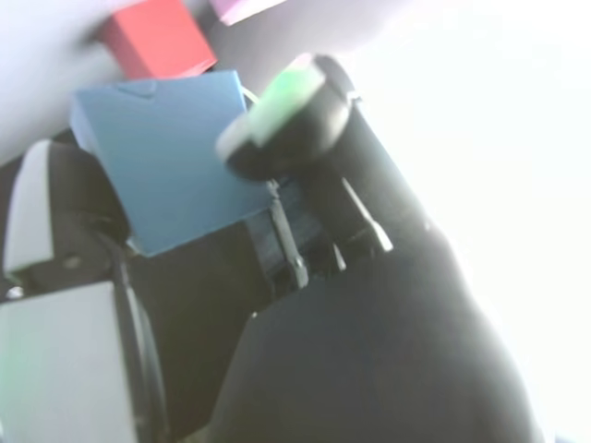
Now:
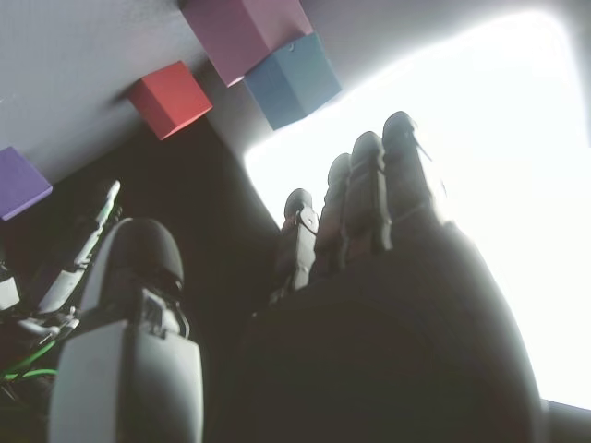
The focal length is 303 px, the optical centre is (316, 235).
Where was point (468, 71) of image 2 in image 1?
out of view
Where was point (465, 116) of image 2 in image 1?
[572, 99]
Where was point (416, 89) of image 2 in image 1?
[504, 50]
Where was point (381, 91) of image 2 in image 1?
[450, 50]
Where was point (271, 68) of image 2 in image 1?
out of view
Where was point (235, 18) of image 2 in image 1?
out of view
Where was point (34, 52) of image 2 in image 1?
out of view
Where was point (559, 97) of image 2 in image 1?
out of view
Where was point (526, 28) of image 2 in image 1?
out of view
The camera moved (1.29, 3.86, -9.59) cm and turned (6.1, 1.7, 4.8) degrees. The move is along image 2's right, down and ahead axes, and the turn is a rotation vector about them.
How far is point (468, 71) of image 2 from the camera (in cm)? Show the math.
Same point in image 1: out of view, so can't triangulate
Depth ~ 30.4 cm
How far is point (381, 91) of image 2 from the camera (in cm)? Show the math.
Same point in image 1: (450, 50)
Lens distortion: small
Corrected for the turn = (450, 50) rotated by (-6.1, -1.7, -4.8) degrees = (419, 84)
Parallax in x = 419 - 381 = 38 px
Pixels from centre = 419 - 316 = 103 px
Depth = (focal length * move right - pixels from centre * move ahead) / parallax = (303 * 1.29 - 103 * (-9.59)) / 38 = (390.87 - (-987.77)) / 38 = 1378.64 / 38 = 36.3 cm
